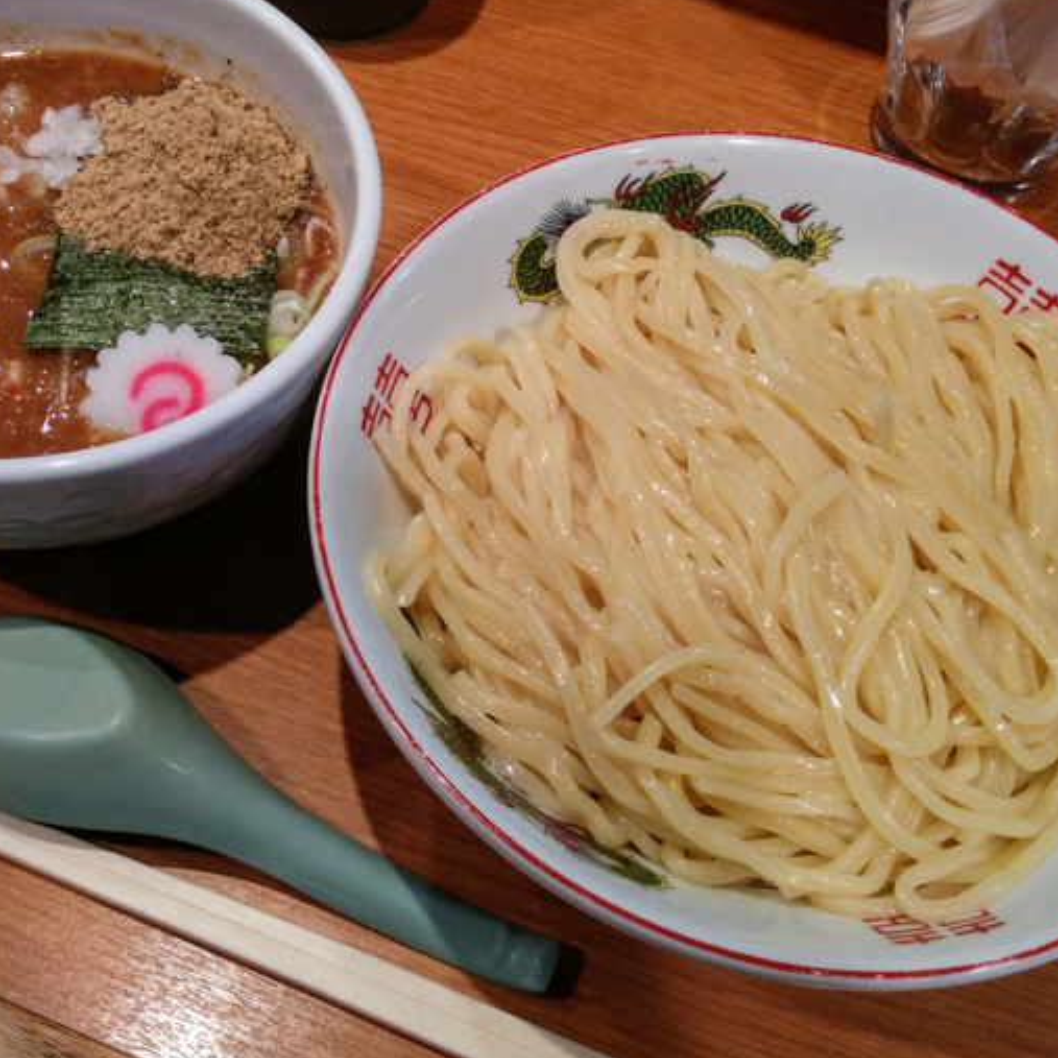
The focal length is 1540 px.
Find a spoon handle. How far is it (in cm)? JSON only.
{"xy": [389, 896], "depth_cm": 35.0}
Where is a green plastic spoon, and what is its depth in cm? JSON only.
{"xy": [159, 779], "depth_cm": 34.5}
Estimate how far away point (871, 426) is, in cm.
39.4
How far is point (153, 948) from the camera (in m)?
0.353
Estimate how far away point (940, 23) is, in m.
0.469
